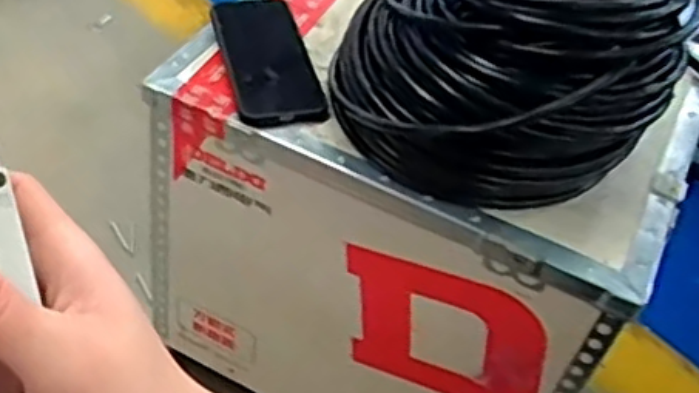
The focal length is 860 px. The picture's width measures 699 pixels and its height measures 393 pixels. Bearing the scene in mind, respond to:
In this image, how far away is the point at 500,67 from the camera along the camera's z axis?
0.650 metres

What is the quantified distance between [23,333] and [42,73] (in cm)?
127.1

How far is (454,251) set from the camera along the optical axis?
71.1 cm

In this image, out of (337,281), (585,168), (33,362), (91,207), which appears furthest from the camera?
(91,207)

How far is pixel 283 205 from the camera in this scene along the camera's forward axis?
0.772 metres

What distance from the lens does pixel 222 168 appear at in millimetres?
775

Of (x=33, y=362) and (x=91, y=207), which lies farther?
(x=91, y=207)

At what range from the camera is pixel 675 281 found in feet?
4.268

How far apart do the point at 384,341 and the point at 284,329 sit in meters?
0.115

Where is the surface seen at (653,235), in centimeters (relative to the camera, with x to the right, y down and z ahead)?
(23.8, 3.1, 72.1)

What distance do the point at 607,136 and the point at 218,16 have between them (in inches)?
14.25

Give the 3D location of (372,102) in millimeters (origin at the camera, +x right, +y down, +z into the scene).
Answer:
(17, -75, 694)

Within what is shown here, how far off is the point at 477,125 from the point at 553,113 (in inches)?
2.07

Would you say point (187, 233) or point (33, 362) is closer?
point (33, 362)

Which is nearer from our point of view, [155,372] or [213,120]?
[155,372]

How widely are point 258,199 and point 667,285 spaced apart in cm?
74.4

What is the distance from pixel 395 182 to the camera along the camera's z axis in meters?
0.715

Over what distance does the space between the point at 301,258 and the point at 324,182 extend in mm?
104

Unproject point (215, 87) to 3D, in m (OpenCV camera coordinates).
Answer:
(-0.123, -0.100, 0.774)

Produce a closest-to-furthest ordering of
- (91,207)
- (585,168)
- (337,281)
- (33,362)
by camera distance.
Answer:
(33,362) → (585,168) → (337,281) → (91,207)

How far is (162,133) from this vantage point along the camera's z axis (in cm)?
78.3

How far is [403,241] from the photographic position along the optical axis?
2.399 ft

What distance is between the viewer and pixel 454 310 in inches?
29.87
